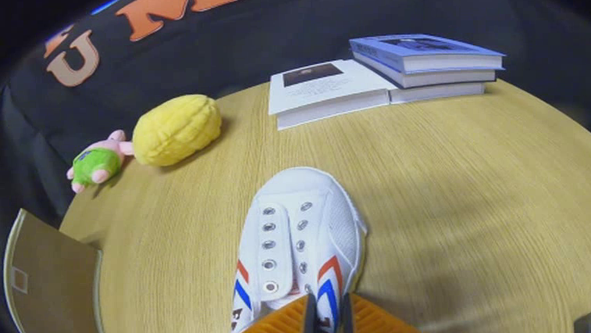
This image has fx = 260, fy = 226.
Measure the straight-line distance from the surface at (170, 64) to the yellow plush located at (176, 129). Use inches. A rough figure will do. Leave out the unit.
15
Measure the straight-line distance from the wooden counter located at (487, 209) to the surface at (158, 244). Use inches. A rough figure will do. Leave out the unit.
14
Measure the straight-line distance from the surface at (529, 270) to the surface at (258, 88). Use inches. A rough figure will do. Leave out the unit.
24
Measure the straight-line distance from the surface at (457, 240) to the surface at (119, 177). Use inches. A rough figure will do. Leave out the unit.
24
